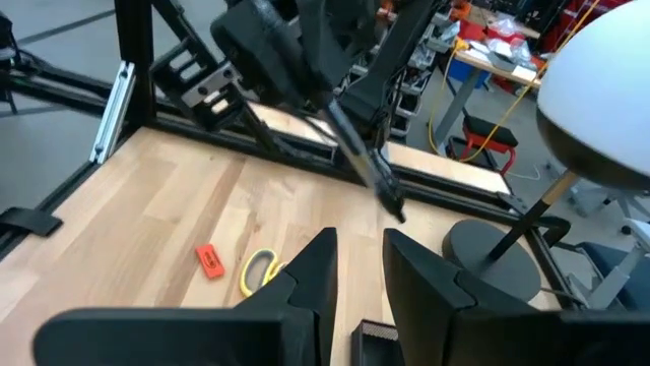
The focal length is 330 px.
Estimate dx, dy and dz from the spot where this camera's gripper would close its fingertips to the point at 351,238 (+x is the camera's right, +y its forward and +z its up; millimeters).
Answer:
(28, 382, -62)

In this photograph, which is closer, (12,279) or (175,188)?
(12,279)

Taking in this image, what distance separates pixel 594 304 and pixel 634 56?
1.40 metres

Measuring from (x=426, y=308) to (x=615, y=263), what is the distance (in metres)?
1.72

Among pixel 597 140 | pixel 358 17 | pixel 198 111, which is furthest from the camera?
pixel 597 140

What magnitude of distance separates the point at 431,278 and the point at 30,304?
0.40 metres

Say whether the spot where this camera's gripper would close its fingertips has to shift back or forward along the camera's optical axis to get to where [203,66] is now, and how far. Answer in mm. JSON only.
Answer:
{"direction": "forward", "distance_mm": 101}

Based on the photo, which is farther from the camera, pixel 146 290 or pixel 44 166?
pixel 44 166

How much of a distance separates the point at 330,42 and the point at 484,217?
56.2 cm

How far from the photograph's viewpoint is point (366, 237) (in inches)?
19.77

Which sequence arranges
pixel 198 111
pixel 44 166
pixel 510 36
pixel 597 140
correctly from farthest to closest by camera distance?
1. pixel 510 36
2. pixel 44 166
3. pixel 597 140
4. pixel 198 111

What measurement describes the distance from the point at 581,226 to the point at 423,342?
2.96 metres

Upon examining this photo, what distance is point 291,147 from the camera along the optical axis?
58.1 centimetres

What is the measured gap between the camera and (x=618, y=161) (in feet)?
1.03

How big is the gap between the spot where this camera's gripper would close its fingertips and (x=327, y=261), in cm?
3.3

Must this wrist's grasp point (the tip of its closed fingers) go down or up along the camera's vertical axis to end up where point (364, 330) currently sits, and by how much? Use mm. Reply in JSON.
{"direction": "down", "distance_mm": 152}

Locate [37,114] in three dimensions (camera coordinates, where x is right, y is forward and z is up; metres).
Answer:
(-1.512, 1.686, 0.366)

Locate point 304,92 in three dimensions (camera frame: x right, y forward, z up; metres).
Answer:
(-0.010, 0.144, 0.041)

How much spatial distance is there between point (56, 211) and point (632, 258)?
168.7cm

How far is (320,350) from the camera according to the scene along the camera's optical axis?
2.48 inches

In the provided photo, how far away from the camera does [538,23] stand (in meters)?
3.61

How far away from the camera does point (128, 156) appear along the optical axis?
1.613ft

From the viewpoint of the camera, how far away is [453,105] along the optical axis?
8.167 ft

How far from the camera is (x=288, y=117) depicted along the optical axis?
2.292 ft

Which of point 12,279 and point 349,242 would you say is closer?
point 12,279

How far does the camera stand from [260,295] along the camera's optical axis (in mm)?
62

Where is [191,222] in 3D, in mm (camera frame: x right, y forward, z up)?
(-180, 434, -50)
